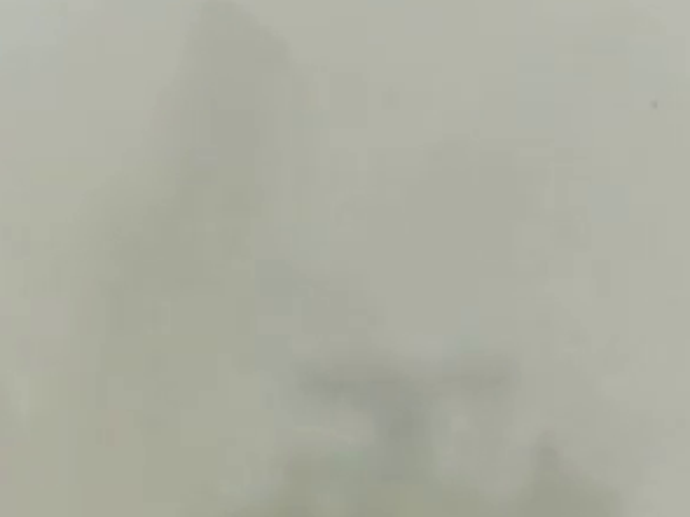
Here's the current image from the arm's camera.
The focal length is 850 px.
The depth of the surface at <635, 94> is 14.7 inches.
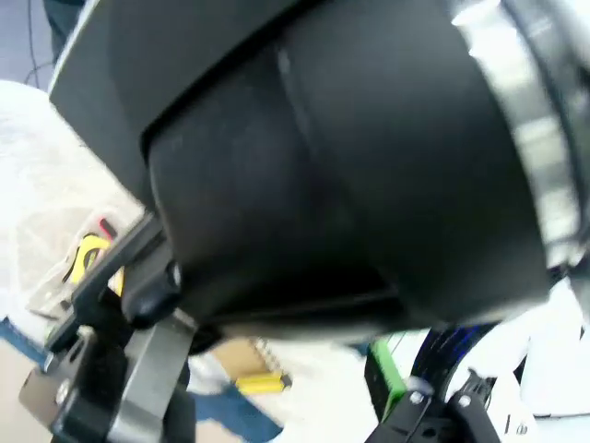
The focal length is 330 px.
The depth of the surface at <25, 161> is 12.5 inches.
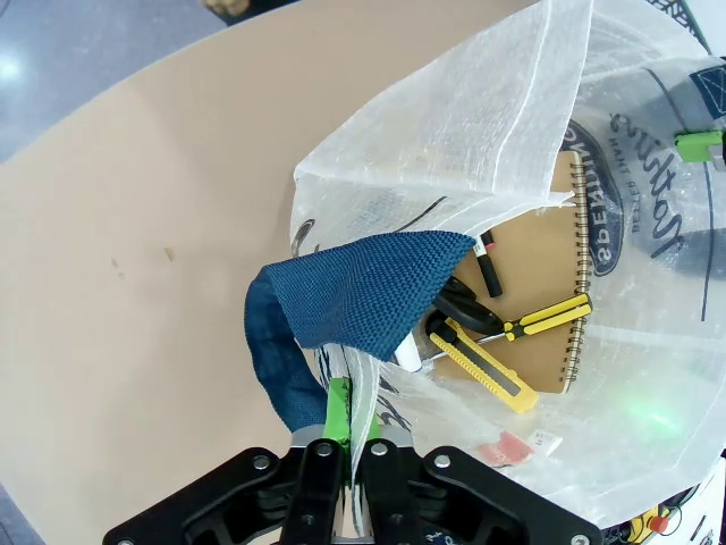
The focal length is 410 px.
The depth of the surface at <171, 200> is 14.4 inches.
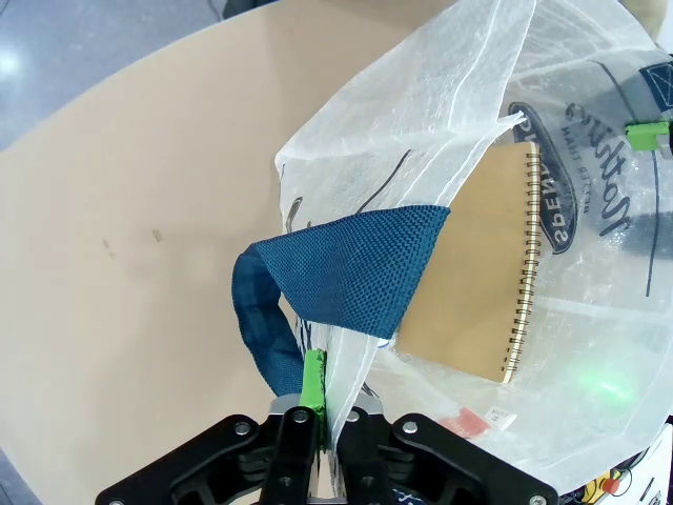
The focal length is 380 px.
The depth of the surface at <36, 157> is 13.1 inches.
